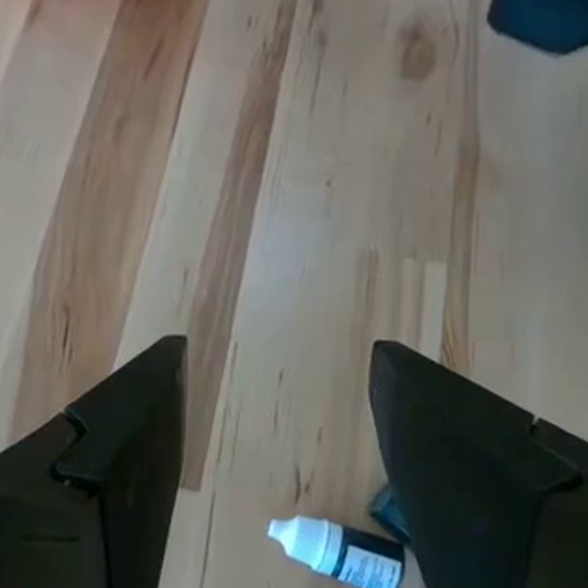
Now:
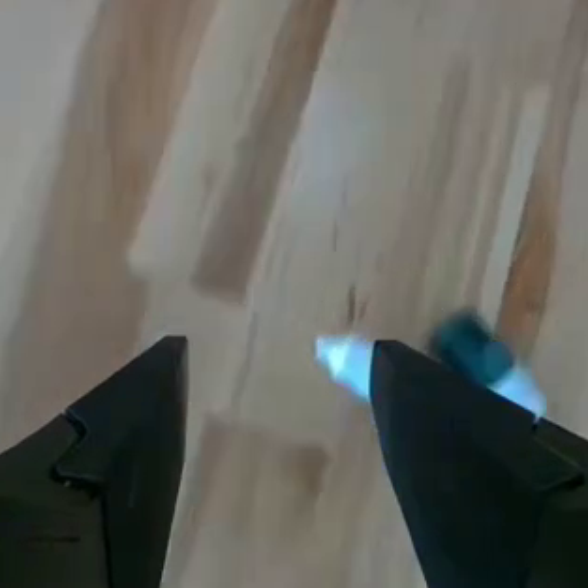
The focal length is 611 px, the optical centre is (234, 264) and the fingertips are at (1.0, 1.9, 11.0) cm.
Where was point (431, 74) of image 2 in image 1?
[343, 256]
